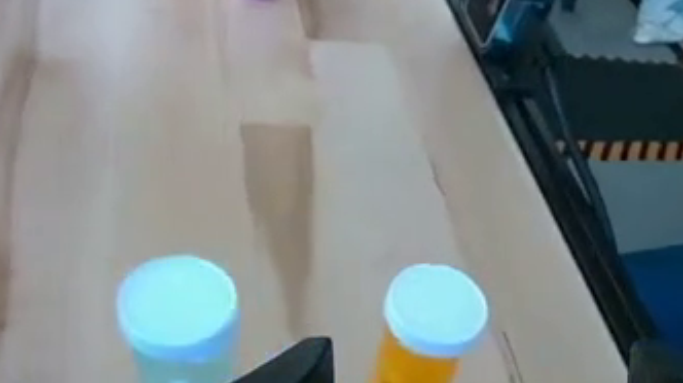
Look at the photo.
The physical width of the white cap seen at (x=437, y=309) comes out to three centimetres.
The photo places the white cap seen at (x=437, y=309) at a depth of eighteen centimetres.
